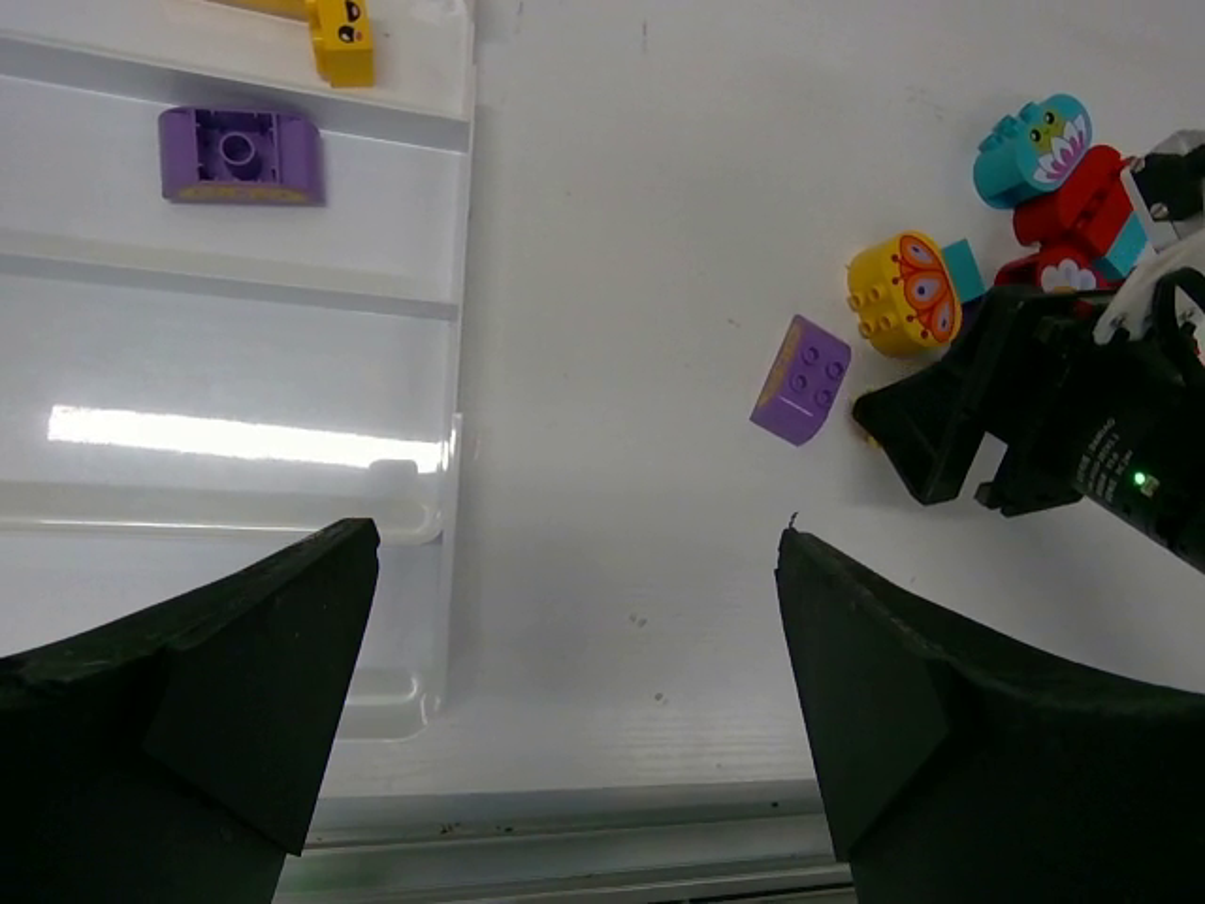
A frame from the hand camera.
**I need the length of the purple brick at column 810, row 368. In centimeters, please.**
5.8cm

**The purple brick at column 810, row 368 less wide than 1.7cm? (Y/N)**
N

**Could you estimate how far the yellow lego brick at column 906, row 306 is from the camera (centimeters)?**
38.0cm

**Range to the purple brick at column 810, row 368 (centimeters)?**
37.7cm

